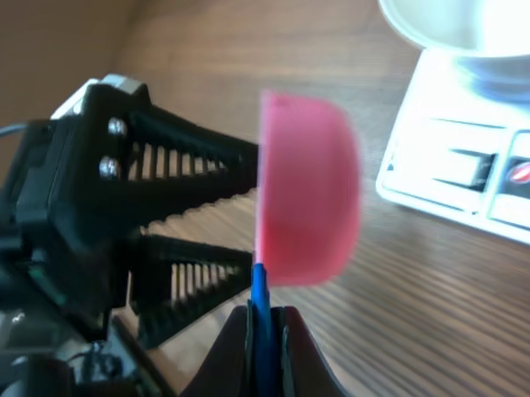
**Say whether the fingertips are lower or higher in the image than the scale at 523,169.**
Lower

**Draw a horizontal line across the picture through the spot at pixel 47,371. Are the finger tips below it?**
Nope

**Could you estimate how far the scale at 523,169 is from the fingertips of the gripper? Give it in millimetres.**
196 millimetres

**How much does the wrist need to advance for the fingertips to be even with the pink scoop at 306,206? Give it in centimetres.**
3.1 centimetres

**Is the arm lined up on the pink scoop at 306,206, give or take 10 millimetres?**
Nope

